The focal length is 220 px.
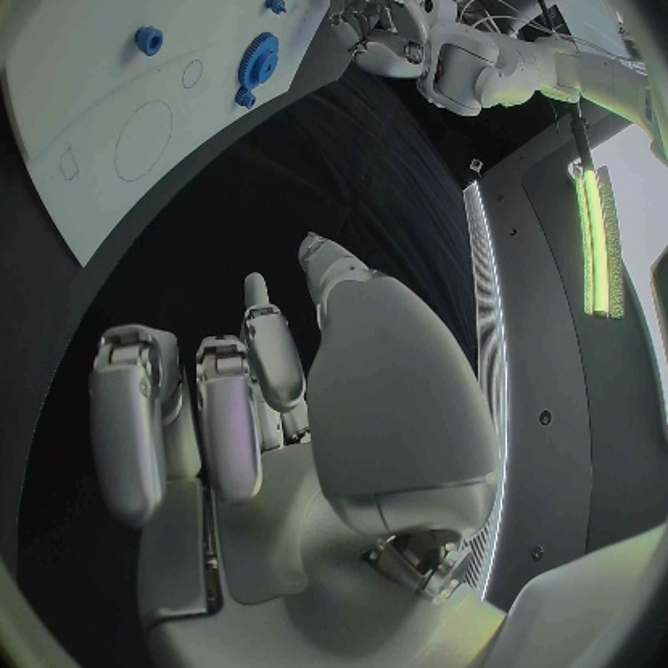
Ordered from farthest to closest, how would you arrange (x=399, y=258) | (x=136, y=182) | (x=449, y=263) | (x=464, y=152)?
(x=464, y=152)
(x=449, y=263)
(x=399, y=258)
(x=136, y=182)

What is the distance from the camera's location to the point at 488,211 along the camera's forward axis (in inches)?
81.13

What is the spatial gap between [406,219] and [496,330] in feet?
3.358

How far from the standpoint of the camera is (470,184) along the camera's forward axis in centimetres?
258.2

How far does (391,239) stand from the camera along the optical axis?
111.1 cm

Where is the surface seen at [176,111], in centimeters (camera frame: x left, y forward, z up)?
(13.9, 11.9, 15.7)

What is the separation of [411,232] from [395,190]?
25.0cm

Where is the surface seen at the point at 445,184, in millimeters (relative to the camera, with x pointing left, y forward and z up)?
(-1309, 2101, 1357)

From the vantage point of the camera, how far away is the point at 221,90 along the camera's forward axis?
15.4 cm

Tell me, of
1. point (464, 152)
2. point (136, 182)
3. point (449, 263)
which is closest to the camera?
point (136, 182)

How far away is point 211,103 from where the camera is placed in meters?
0.156

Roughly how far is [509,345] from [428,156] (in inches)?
71.28

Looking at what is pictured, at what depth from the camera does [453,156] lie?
2457mm

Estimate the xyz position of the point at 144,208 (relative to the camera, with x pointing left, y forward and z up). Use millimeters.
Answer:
(218, 173, 113)

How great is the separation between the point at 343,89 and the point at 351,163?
744 mm

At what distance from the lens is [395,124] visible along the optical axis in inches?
64.88

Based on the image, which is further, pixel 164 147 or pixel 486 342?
pixel 486 342

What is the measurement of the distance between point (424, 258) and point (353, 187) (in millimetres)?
614

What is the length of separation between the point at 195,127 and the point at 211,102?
0.093 ft

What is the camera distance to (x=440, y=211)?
1716 mm

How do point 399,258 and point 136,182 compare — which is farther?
point 399,258

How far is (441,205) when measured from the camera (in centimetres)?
180.3
